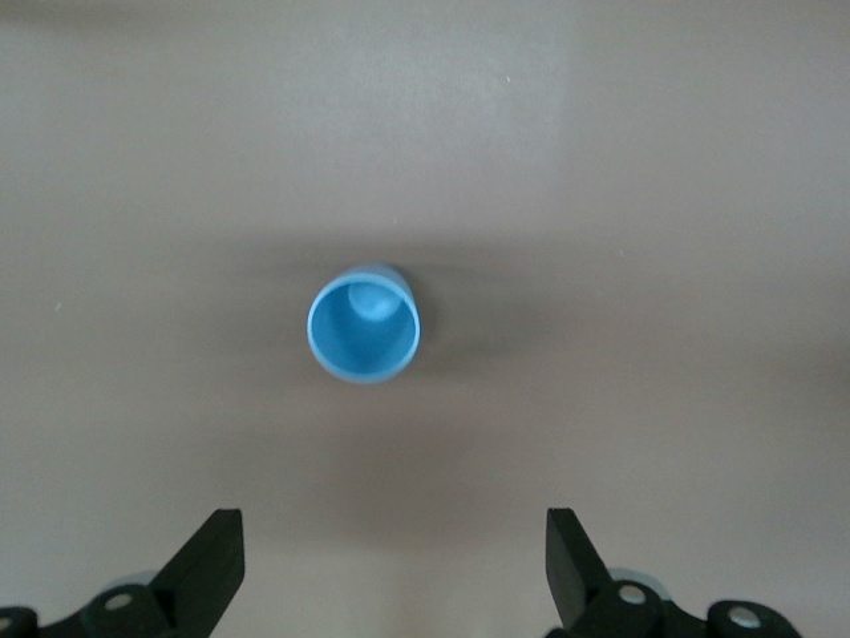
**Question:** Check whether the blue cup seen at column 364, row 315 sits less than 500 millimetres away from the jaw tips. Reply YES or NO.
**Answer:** YES.

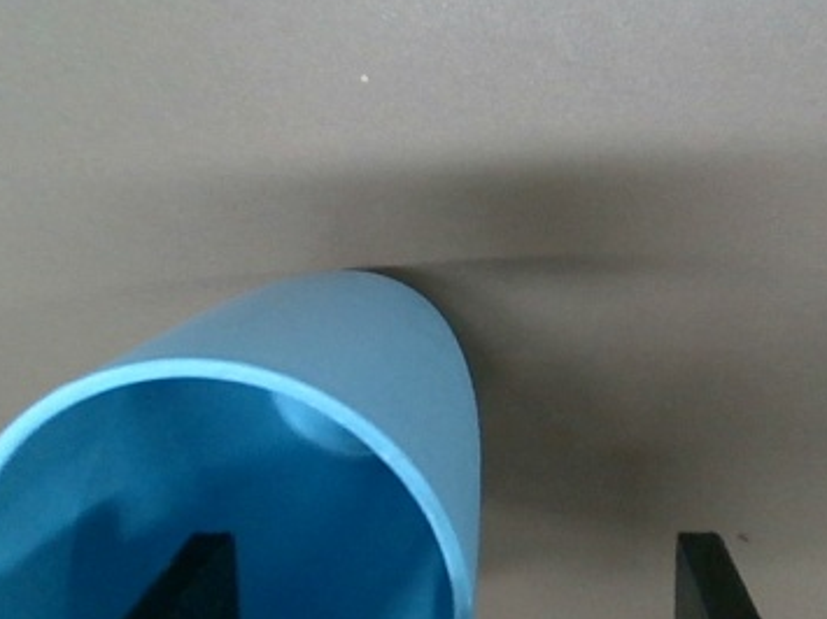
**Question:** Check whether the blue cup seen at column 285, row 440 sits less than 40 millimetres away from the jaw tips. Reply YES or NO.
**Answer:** NO.

